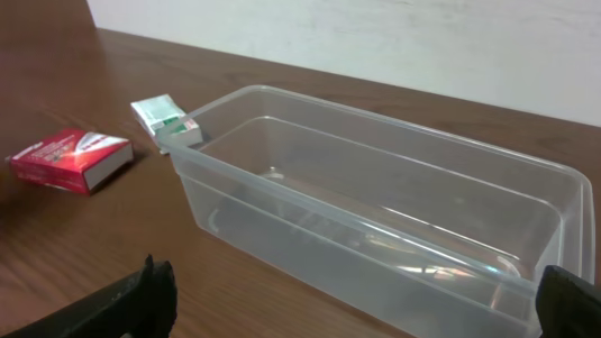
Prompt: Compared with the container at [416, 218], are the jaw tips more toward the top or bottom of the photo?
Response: Bottom.

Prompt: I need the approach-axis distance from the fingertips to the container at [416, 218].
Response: Around 23 cm.

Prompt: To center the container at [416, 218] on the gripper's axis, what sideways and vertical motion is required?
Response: Right by 6 cm / down by 13 cm.

